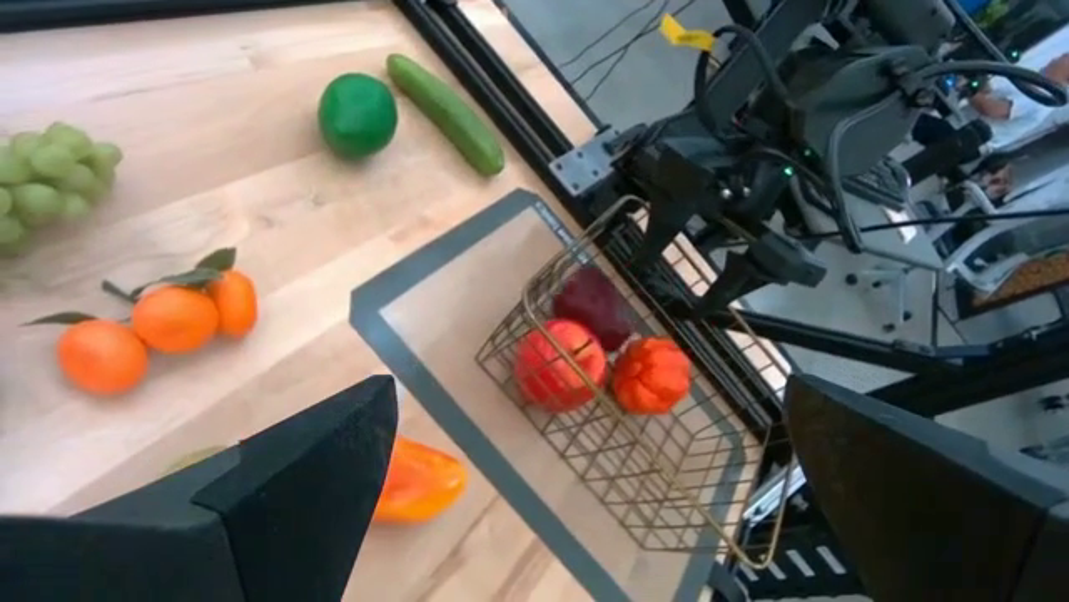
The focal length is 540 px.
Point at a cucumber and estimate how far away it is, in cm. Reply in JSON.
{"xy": [425, 89], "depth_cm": 57.0}
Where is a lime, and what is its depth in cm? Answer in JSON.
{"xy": [358, 107], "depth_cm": 46.2}
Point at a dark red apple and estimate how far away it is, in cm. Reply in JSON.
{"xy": [588, 301], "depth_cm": 52.3}
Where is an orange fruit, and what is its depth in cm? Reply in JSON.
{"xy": [102, 353], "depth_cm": 29.7}
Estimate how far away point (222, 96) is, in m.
0.454
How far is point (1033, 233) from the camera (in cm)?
277.2
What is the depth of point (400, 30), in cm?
62.6
